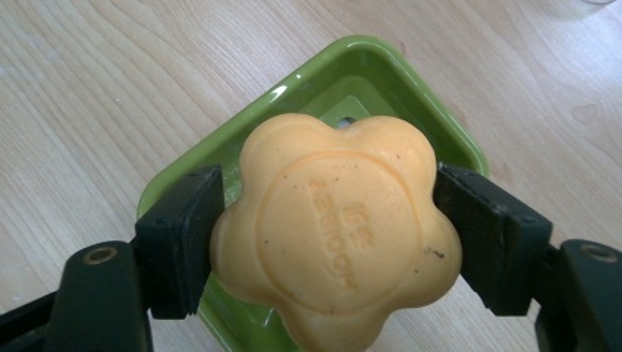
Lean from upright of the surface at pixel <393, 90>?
~18 degrees
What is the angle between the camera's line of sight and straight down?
~9 degrees
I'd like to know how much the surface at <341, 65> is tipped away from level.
~70 degrees
